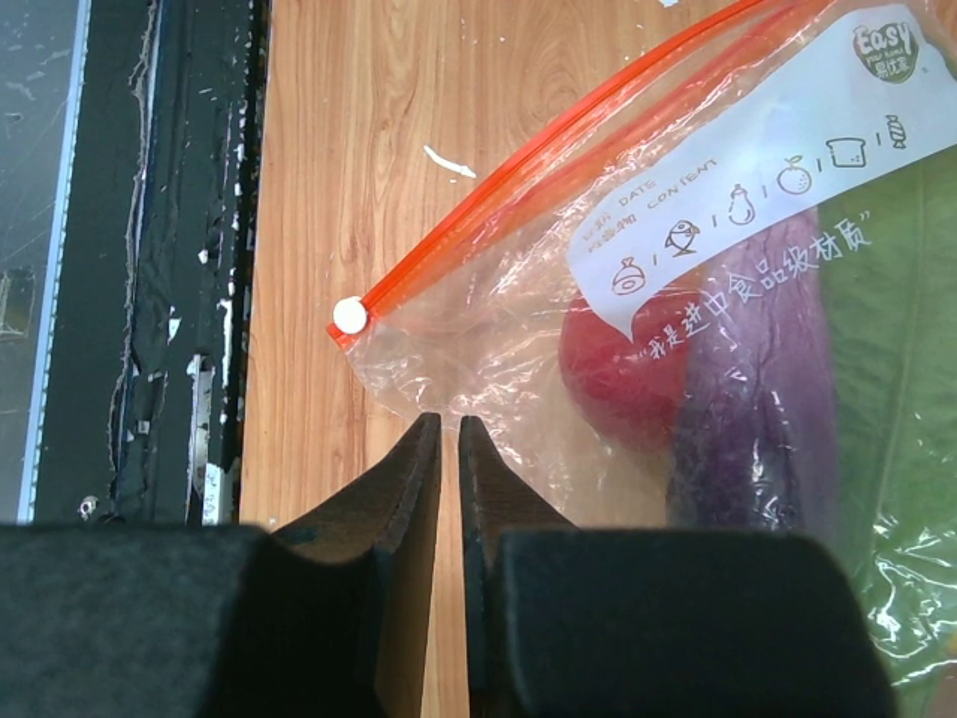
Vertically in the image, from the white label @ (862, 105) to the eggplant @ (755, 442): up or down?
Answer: Down.
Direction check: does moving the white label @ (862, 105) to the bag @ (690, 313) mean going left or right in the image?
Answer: Left.
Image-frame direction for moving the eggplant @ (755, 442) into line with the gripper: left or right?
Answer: Left.
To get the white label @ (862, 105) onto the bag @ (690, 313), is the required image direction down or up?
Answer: Down.
